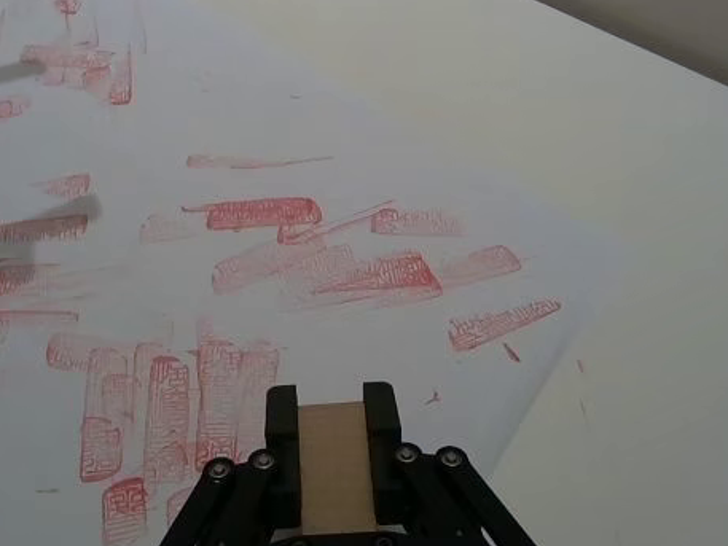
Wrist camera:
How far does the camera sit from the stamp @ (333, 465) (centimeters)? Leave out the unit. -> 15.3
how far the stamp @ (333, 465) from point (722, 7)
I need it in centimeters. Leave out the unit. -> 25.1
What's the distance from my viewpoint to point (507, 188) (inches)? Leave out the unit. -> 9.0
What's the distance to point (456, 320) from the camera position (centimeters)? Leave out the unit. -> 20.6
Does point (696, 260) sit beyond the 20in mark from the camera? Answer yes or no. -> No.
